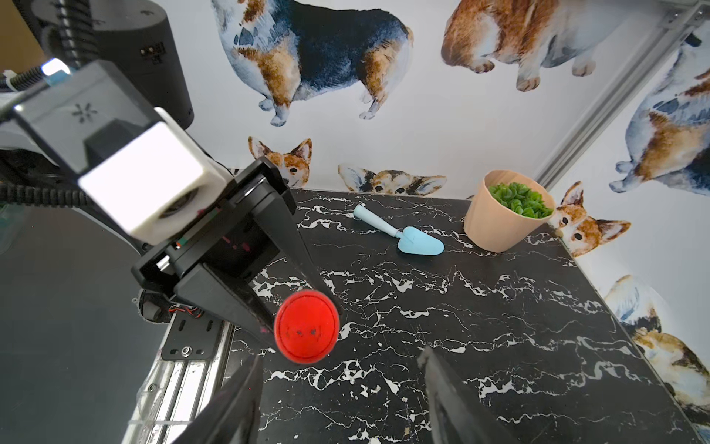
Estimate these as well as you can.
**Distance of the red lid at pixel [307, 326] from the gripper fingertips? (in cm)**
The red lid at pixel [307, 326] is 3.3 cm away.

